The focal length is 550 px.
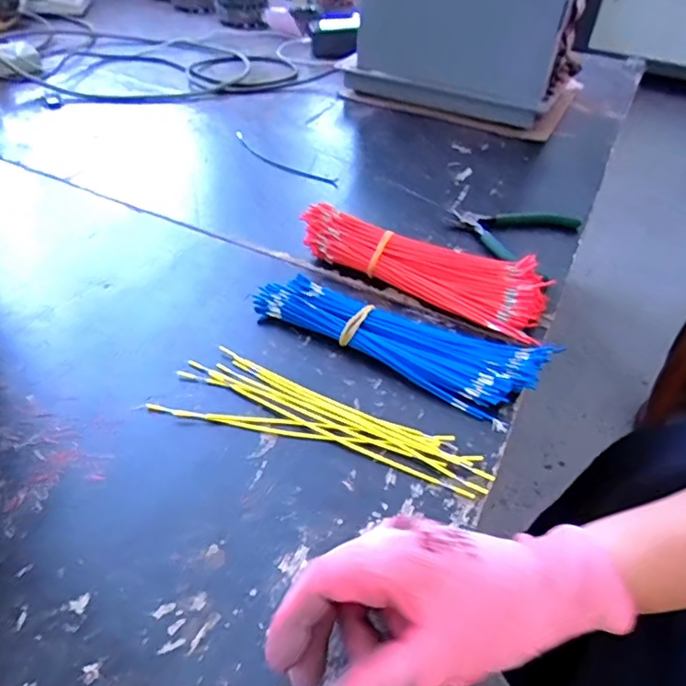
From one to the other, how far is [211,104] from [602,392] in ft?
3.15

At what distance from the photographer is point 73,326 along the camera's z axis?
502mm

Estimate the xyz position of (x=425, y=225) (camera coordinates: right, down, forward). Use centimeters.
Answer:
(9.5, -13.5, 63.4)

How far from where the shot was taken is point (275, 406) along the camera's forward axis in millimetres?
437

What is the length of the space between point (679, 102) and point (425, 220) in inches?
61.86

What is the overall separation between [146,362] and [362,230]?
24.4cm

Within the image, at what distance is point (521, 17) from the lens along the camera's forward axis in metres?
0.81

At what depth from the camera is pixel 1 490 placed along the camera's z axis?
15.01 inches

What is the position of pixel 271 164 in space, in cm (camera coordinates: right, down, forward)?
(-9.7, -24.3, 74.4)

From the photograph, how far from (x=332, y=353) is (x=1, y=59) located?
786 mm

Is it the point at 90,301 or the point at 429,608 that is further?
the point at 90,301

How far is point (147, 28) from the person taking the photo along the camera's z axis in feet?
3.71

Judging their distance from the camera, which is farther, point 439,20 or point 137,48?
point 137,48

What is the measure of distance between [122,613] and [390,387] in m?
0.25

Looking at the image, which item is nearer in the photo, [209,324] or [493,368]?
[493,368]

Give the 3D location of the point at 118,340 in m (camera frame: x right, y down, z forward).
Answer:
(-0.197, -0.002, 0.482)

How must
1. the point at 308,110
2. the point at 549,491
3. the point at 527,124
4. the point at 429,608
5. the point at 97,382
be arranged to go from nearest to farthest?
the point at 429,608, the point at 97,382, the point at 527,124, the point at 308,110, the point at 549,491

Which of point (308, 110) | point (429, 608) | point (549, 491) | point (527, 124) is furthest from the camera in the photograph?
point (549, 491)

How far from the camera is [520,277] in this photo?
520mm

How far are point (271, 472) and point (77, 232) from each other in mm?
375

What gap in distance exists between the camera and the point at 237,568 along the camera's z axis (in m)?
0.34

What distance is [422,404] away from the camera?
0.45m

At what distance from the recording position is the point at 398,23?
0.97 meters
